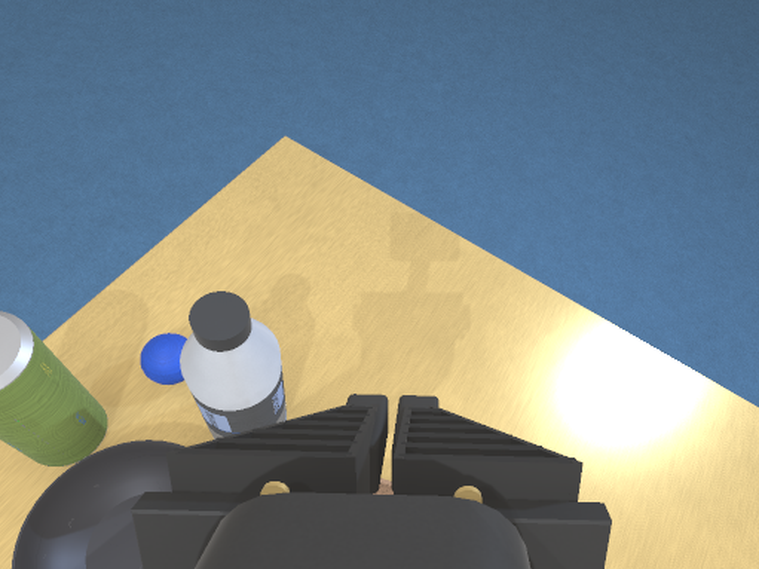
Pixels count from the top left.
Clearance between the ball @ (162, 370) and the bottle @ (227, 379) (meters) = 0.025 m
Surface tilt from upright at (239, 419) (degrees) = 0°
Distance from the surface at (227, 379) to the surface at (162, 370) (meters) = 0.124 m
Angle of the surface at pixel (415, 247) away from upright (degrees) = 90°
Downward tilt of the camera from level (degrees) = 56°
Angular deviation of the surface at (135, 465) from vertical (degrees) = 43°
